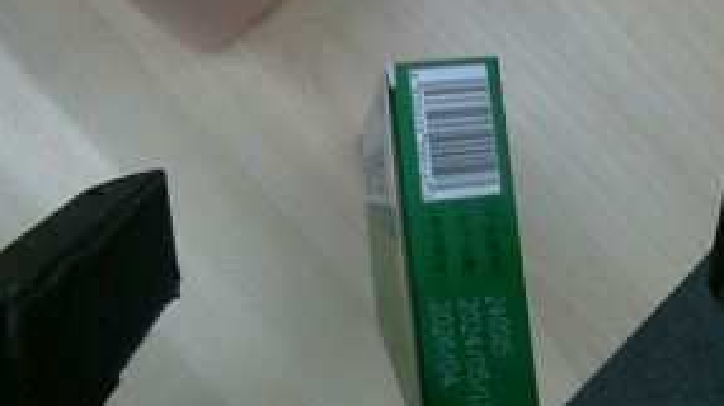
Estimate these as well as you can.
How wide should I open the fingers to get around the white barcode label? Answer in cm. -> ~1.8 cm
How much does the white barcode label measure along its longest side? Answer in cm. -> ~3.1 cm
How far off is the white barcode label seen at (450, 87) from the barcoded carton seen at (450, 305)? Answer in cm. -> ~5.1 cm
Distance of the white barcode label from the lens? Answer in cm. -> ~13.0 cm
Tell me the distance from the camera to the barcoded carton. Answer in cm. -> ~12.6 cm
